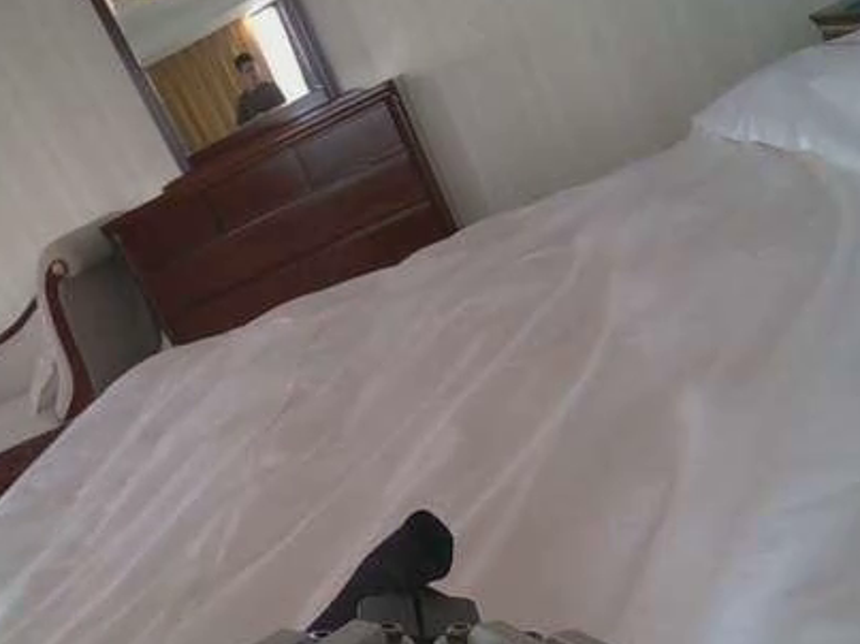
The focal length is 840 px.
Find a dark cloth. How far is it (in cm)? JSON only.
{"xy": [265, 94], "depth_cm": 322.6}
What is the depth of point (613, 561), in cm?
47.6
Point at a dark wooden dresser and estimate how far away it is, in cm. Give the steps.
Pixel: (319, 199)
Endpoints: (134, 271), (423, 156)
Size in the image = sqrt((423 - 134)^2 + (271 - 156)^2) = 311 px
True size ≈ 113.3 cm
Depth = focal length * true size / size in the image = 840 * 113.3 / 311 = 306.0 cm
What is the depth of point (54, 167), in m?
3.42
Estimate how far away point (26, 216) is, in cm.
351.3
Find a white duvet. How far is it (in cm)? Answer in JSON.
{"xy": [726, 408], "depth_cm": 54.7}
